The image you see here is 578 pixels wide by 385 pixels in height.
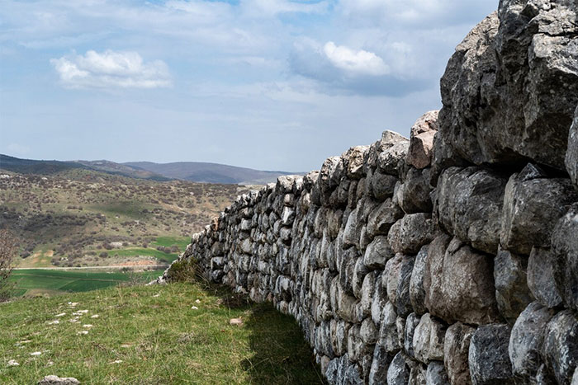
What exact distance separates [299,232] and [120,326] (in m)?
3.11

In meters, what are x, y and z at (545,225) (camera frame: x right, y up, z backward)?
(0.92, -0.12, -1.98)

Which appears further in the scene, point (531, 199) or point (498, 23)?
point (498, 23)

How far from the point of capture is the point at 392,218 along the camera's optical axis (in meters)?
4.06

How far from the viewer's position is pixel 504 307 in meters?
2.35

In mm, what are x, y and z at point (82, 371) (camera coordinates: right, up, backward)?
(-2199, -1913, -5895)

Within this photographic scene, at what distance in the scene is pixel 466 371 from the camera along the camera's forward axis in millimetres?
2598

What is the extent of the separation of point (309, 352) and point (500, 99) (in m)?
4.70

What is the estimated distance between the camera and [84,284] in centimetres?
2025

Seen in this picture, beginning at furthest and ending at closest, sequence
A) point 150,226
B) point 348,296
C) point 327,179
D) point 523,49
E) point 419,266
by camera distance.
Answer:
point 150,226 > point 327,179 > point 348,296 > point 419,266 > point 523,49

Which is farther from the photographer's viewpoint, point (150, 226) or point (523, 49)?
point (150, 226)

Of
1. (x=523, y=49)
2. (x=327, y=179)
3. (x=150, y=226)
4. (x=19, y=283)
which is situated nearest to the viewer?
(x=523, y=49)

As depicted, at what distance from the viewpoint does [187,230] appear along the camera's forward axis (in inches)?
1972

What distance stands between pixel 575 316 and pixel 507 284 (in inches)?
20.7

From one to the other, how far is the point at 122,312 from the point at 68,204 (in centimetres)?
4802

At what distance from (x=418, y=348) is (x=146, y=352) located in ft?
14.3

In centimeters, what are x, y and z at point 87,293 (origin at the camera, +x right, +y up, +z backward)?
(-472, -235, -1290)

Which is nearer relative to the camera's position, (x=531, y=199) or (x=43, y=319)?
(x=531, y=199)

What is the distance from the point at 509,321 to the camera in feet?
7.69

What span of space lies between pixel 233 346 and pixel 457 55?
481 centimetres

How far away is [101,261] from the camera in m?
38.8

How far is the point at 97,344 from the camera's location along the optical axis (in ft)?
23.5

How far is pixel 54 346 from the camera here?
7.26 meters
